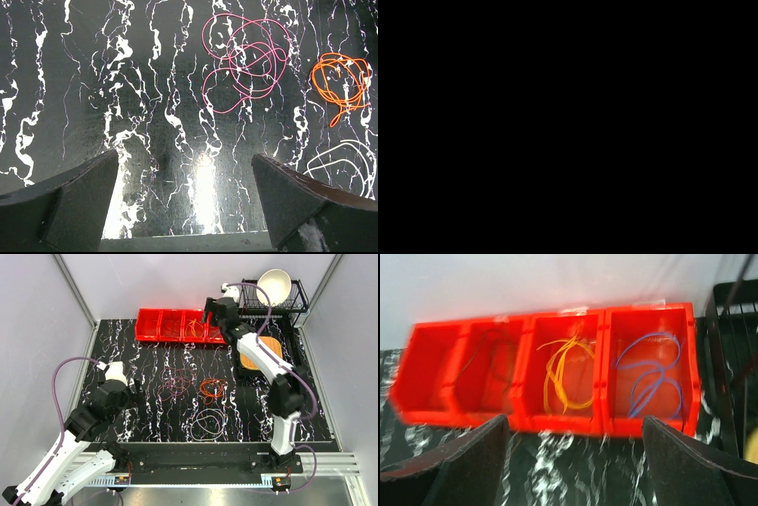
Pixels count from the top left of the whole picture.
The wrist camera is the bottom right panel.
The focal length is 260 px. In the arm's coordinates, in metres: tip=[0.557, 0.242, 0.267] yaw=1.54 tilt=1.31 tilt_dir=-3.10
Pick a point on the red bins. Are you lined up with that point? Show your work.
Red bins: at (562, 421)
Where the gripper would land, going straight down: (623, 471)
Gap right in the picture ≈ -0.075 m
Gap up in the picture ≈ 0.067 m
Picture right, in the arm's axes = (cos(yaw), sin(yaw)) = (cos(1.54), sin(1.54)) = (0.031, 1.000)
Picture up, in the arm's axes = (-sin(yaw), cos(yaw)) = (-1.000, 0.031)
Move = gap right * picture right + gap up * picture up = -0.075 * (0.031, 1.000) + 0.067 * (-1.000, 0.031) = (-0.069, -0.073) m
Goal = tip + move = (0.557, 0.242) + (-0.069, -0.073) = (0.488, 0.169) m
Length of the move = sqrt((-0.069)^2 + (-0.073)^2) = 0.100 m
Lined up (within 0.02 m)? 0.100 >= 0.02, so no
